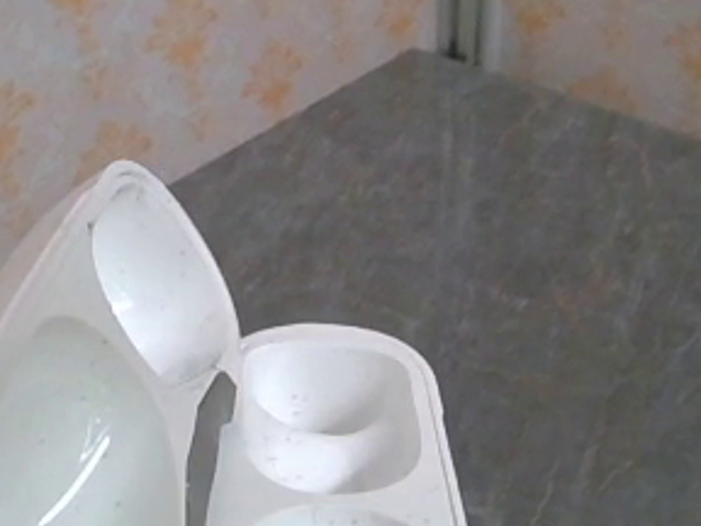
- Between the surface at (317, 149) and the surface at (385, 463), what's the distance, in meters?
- About 0.587 meters.
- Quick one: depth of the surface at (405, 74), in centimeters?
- About 75.0 centimeters.
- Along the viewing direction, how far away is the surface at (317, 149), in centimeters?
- About 66.2 centimeters.
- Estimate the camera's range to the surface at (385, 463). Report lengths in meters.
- About 0.084 meters.
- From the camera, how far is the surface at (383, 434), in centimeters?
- About 8.9 centimeters.
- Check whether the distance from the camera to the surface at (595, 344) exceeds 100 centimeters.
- No.
